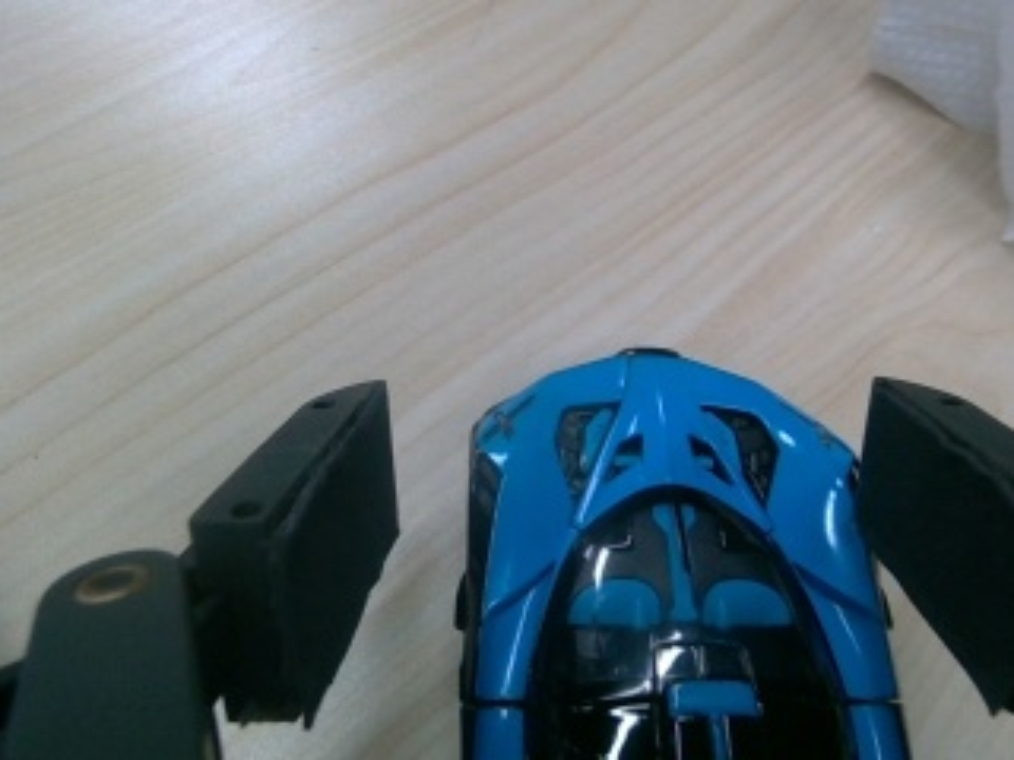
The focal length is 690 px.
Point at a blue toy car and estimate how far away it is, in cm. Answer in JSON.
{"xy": [670, 615], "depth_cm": 8.7}
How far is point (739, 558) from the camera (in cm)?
9.1
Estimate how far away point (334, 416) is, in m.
0.079
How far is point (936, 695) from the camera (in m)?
0.121
